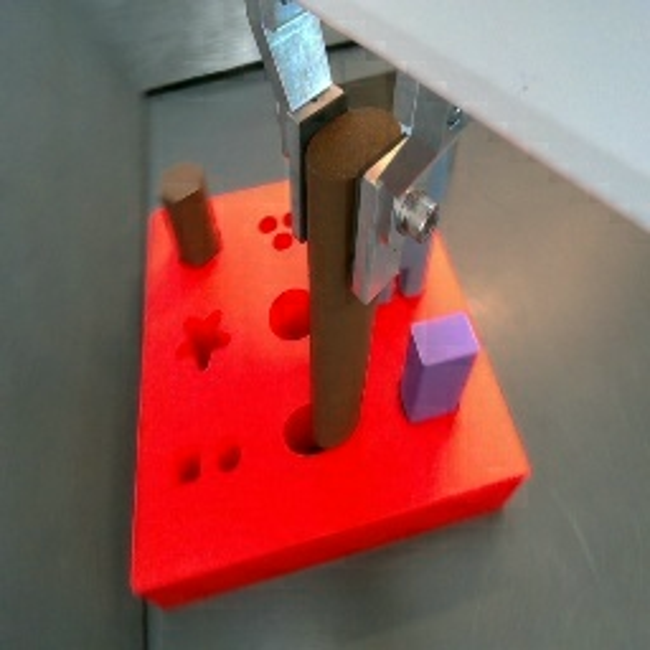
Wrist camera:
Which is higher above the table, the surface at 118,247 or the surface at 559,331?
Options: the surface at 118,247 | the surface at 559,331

the surface at 118,247

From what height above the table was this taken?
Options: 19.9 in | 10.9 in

10.9 in

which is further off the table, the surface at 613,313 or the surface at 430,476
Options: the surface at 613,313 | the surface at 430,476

the surface at 430,476

